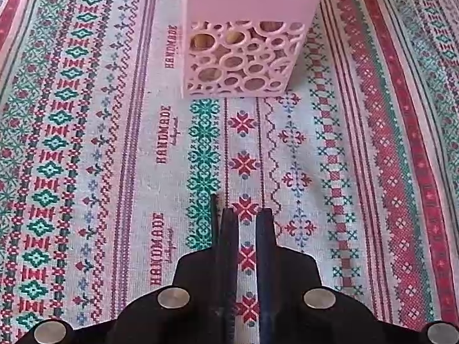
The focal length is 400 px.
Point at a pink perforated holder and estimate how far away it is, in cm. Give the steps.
Pixel: (244, 28)
Edges: (181, 4), (318, 4)
Size in the image = 318 - 181 = 137 px
Physical size ~ 7.2 cm
Depth = focal length * physical size / size in the image = 400 * 7.2 / 137 = 21.0 cm
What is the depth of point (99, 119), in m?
0.244
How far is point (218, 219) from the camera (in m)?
0.225
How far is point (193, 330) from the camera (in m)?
0.075
